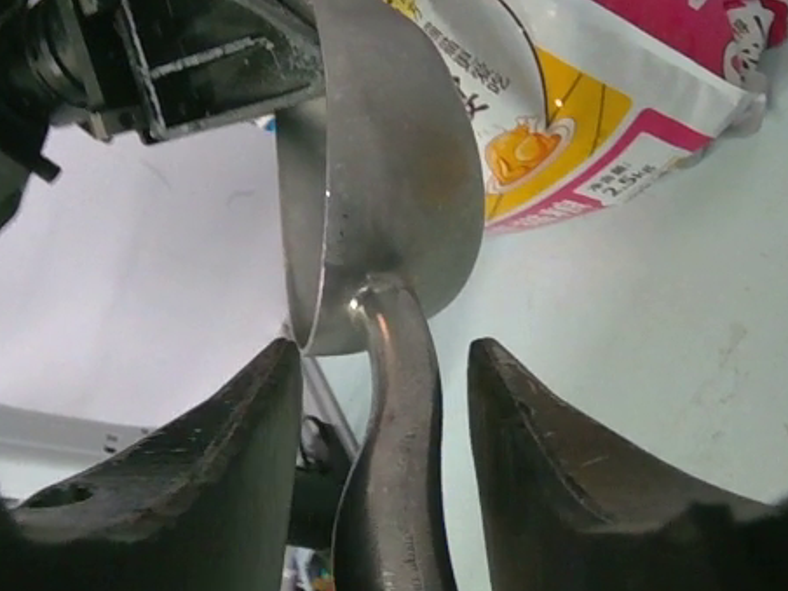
[INFO] TCP to the scoop at (x=400, y=149) along tool axis: 2.2 inches
[INFO] end effector lateral offset to the scoop at (x=400, y=149): 0.2 inches to the right
